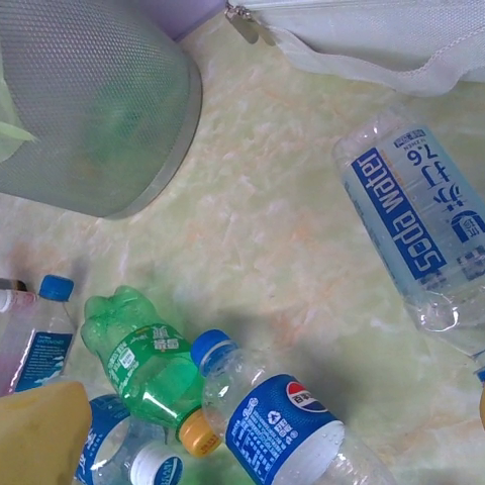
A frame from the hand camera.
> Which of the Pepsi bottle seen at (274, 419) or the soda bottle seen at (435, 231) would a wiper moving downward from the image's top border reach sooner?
the soda bottle
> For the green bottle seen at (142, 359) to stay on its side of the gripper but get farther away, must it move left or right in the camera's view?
left
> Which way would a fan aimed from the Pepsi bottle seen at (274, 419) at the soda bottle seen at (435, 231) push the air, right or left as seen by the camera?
right
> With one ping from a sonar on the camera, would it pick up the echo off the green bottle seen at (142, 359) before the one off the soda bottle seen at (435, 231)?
no
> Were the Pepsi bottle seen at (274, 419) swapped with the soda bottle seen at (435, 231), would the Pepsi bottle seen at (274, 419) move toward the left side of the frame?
no
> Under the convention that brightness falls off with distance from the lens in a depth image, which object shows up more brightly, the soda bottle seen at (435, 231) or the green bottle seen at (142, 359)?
the soda bottle
